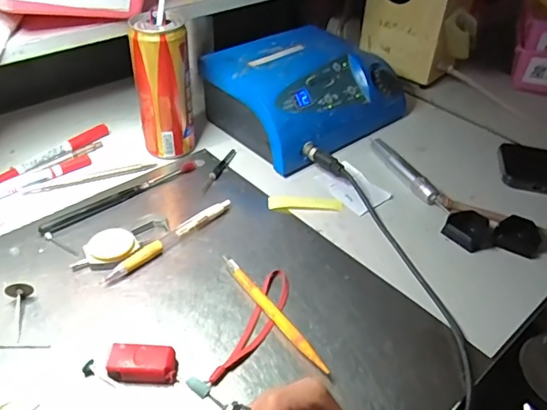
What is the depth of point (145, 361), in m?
0.326
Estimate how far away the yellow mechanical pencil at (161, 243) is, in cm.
42.8
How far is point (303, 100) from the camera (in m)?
0.549
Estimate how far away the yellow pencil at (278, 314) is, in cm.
37.9
